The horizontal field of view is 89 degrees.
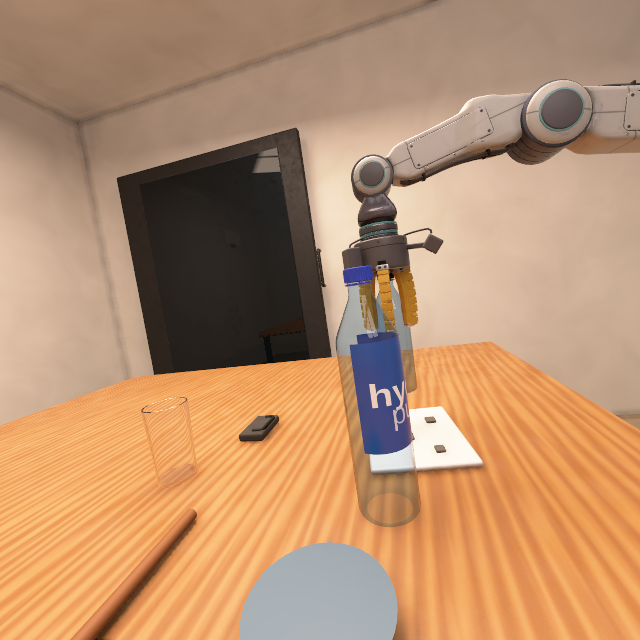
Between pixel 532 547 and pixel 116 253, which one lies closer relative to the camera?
pixel 532 547

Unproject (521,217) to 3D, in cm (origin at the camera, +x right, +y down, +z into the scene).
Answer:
(123.7, -62.9, 197.0)

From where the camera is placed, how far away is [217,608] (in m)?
0.30

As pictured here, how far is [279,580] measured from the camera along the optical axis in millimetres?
282

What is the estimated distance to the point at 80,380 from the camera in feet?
7.75

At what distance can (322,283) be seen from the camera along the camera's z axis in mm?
2058

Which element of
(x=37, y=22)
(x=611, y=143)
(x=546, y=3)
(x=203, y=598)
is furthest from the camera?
(x=546, y=3)

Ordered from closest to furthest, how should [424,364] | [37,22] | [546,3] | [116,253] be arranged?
[424,364], [37,22], [546,3], [116,253]

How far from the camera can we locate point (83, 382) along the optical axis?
238.1 cm

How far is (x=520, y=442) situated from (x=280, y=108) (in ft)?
8.07

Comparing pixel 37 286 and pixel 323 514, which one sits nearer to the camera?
pixel 323 514

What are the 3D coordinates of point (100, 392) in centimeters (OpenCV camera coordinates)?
(-94.0, 31.0, 137.5)

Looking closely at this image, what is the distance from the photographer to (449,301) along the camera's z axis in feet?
6.94

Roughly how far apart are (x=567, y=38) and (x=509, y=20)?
0.34m

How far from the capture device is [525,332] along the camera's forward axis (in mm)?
2035

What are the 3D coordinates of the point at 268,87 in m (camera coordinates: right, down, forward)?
(-0.357, -1.612, 2.226)

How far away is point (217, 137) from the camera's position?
2.35 metres

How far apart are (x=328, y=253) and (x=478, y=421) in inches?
70.99

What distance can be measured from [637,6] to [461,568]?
288.3 centimetres

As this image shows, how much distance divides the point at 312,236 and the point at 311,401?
151.9 cm

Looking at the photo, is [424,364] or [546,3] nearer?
[424,364]

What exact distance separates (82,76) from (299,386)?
2.61 meters

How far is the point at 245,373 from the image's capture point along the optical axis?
52.13 inches
